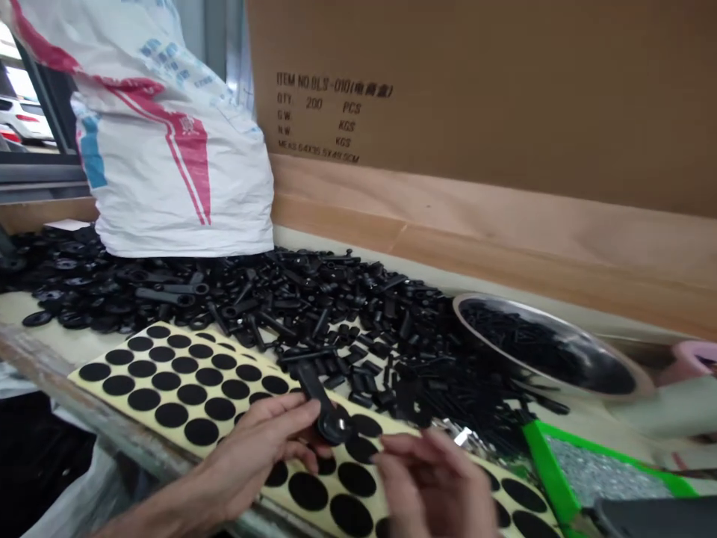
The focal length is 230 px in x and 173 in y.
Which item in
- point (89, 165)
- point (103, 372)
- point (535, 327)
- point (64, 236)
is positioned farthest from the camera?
point (535, 327)

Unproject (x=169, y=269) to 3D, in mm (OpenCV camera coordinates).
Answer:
(-382, 2, 387)

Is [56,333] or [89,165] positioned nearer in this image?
[56,333]

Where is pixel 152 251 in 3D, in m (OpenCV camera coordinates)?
(-0.390, -0.046, 0.353)

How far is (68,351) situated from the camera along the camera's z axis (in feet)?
0.747

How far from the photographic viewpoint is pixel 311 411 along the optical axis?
0.730 feet

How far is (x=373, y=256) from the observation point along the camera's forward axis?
0.664 meters

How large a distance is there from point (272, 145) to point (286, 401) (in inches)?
26.71

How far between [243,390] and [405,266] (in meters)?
0.521

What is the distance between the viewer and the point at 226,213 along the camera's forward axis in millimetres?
417

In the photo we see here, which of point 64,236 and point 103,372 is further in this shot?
point 64,236

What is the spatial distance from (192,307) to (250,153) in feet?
1.340

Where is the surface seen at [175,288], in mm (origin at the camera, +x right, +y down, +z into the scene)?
(-321, 45, 341)

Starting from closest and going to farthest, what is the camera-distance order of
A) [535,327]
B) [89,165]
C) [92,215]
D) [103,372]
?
[103,372]
[89,165]
[92,215]
[535,327]

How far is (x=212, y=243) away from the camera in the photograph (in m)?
0.411

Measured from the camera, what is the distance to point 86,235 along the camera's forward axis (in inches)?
13.63

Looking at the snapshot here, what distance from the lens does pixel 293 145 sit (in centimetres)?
53.0

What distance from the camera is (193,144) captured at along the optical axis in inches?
13.17

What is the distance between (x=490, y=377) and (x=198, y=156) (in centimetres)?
70.8

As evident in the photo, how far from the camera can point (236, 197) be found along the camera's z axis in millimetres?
416

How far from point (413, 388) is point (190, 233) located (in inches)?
20.28

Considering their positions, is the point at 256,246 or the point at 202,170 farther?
the point at 256,246

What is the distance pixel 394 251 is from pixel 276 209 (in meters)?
0.358
